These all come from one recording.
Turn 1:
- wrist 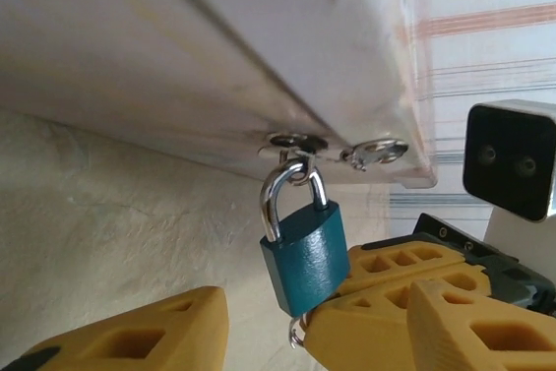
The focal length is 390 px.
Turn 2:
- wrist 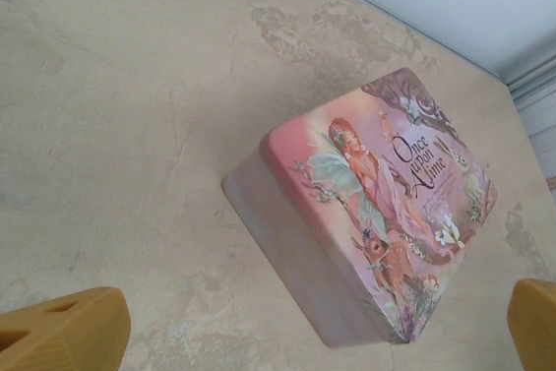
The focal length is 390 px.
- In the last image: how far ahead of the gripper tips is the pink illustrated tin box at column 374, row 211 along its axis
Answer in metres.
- 0.178 metres from the fingertips.
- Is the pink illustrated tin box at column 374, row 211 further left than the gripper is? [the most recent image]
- Nope.
